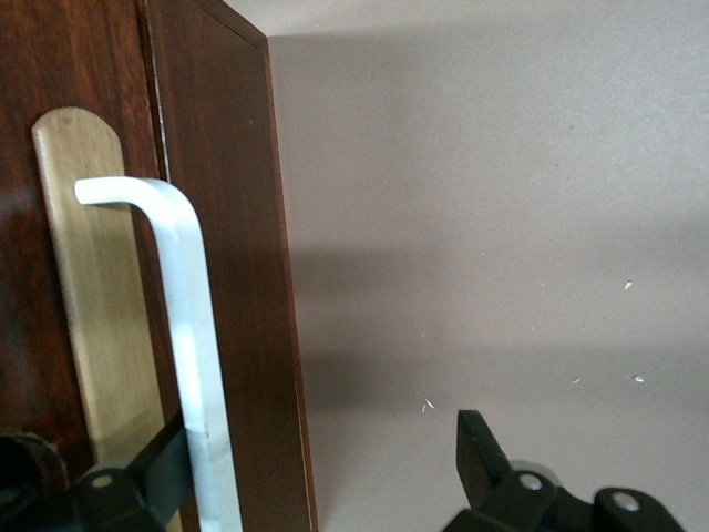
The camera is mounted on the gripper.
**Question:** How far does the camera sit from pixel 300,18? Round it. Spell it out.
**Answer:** Twenty-five centimetres.

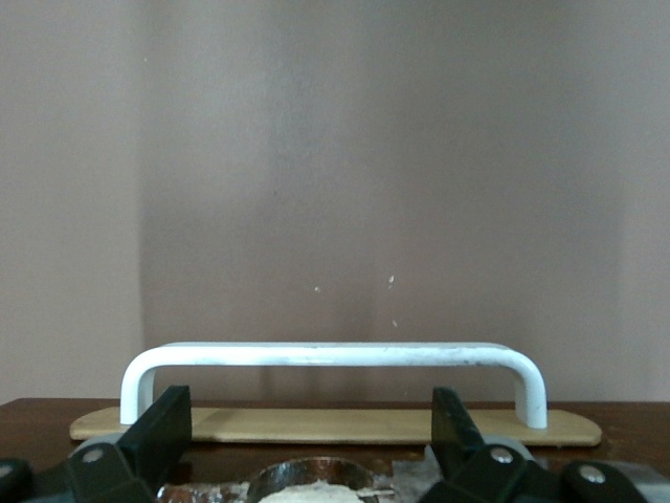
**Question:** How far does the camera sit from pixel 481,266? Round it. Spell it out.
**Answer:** Twenty-nine centimetres.

